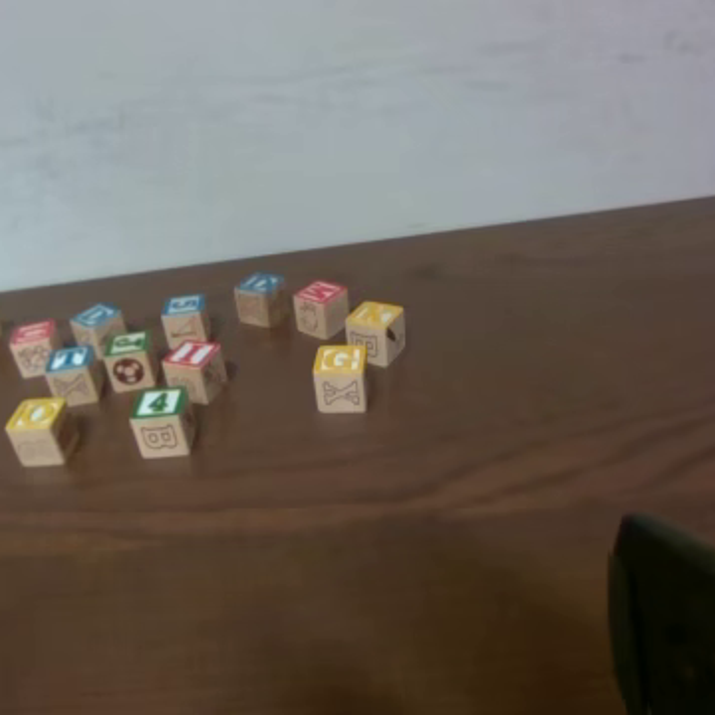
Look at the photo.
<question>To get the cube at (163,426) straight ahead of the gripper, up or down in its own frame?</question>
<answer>down</answer>
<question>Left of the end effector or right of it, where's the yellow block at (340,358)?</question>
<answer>right</answer>
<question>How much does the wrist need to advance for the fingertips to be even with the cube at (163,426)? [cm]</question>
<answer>25.3 centimetres</answer>
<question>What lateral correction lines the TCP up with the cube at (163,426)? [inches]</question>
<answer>2.4 inches left</answer>
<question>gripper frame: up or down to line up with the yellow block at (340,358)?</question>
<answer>down</answer>
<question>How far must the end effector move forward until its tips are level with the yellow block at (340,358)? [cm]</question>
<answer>28.7 centimetres</answer>
